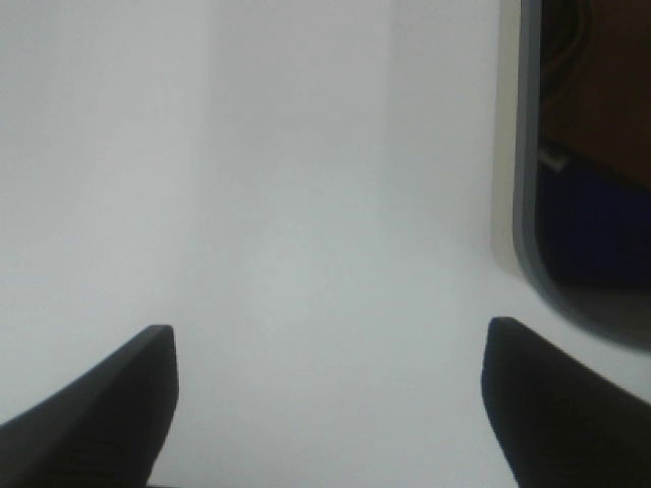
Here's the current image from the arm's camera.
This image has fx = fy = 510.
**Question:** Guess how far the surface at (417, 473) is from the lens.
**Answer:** About 0.398 m.

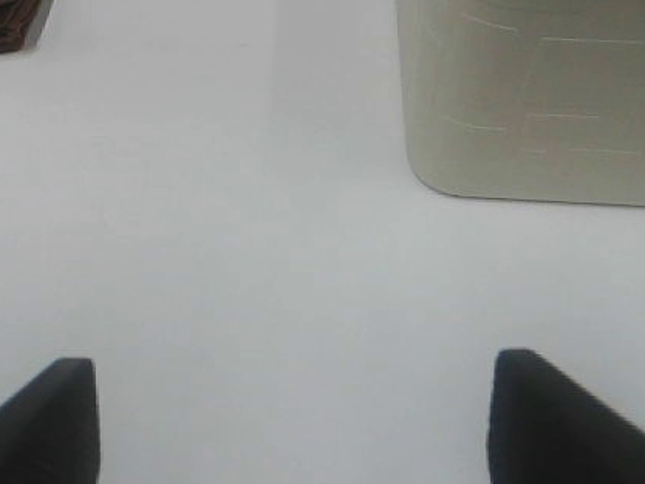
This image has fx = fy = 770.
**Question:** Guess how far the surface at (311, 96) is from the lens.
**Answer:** About 0.514 m.

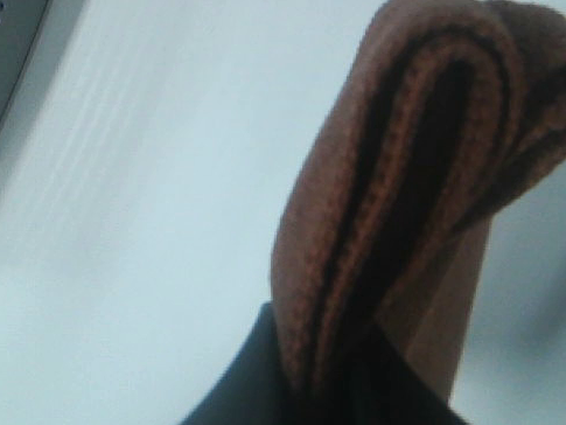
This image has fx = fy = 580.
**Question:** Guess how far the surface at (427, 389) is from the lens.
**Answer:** About 0.084 m.

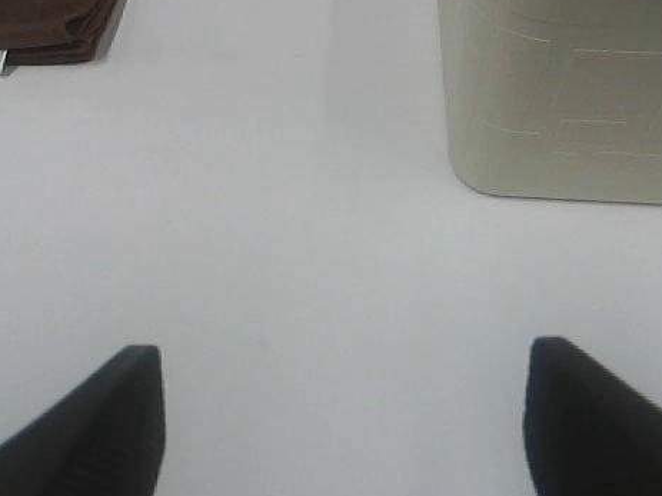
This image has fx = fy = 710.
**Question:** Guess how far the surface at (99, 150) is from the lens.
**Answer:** About 0.475 m.

